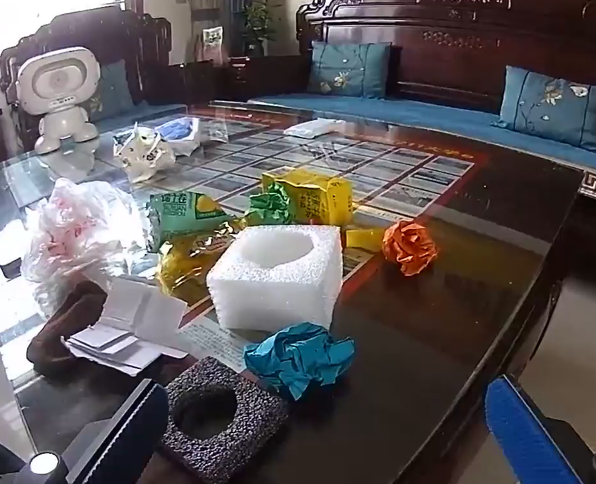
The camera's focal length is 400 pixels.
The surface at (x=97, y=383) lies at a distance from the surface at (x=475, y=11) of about 200.0 cm.
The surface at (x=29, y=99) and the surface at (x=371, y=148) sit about 95.5 cm from each other.
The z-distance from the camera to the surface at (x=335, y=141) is 82.0 cm.
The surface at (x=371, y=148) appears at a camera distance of 76.9 cm.
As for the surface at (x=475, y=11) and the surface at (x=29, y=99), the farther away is the surface at (x=475, y=11).
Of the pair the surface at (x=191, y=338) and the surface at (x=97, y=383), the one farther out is the surface at (x=191, y=338).
